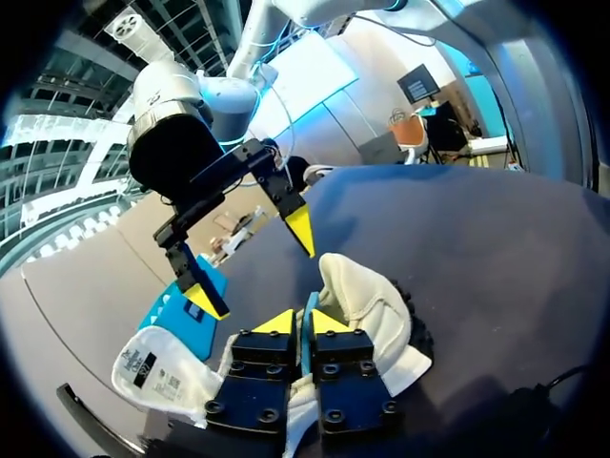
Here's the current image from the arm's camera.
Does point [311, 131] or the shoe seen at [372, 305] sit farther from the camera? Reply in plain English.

Between point [311, 131] and the shoe seen at [372, 305], the more distant from the lens is point [311, 131].

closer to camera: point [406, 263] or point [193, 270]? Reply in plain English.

Between point [406, 263] and point [193, 270], the lens is nearest to point [193, 270].

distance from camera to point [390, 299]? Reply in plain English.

The distance from the camera to point [390, 299] comes out to 11.7 cm.

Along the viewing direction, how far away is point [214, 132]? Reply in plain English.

Point [214, 132] sits 27.3 cm from the camera.

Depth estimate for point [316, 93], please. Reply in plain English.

The distance between the lens and point [316, 93] is 148.6 cm.

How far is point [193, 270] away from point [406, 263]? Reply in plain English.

From point [193, 270] to point [406, 263] it is 23.9 cm.

